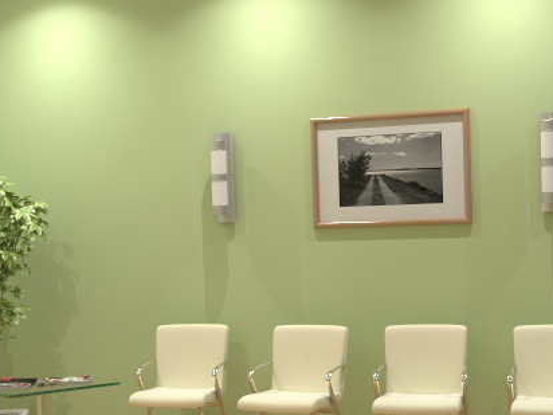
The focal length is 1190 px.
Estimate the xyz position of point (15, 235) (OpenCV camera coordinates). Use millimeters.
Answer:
(-1722, 185, 7766)

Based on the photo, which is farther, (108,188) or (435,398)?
(108,188)

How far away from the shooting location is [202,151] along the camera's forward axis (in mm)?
7863

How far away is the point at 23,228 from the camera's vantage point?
7.74 metres

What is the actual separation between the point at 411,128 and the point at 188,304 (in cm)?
187

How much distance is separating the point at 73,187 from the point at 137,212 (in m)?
0.52

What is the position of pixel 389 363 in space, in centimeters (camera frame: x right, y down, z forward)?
(68, 94, 722)

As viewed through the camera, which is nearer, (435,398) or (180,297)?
(435,398)

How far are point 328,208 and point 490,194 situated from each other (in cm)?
101

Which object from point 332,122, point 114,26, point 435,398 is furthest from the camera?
point 114,26

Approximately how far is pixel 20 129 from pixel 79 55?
26.8 inches

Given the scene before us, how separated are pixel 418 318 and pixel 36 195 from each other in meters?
2.80

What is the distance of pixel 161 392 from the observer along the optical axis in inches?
288

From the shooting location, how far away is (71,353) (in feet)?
26.9

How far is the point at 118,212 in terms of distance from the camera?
26.4ft

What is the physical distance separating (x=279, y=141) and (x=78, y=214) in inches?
60.4

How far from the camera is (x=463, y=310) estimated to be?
732 cm

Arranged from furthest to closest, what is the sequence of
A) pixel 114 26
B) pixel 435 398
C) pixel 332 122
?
1. pixel 114 26
2. pixel 332 122
3. pixel 435 398

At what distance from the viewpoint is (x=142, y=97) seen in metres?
7.99

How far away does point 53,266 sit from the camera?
823 centimetres

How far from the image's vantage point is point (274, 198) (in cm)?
771

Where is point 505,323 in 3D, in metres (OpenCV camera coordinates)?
(1.37, 0.70, 7.24)
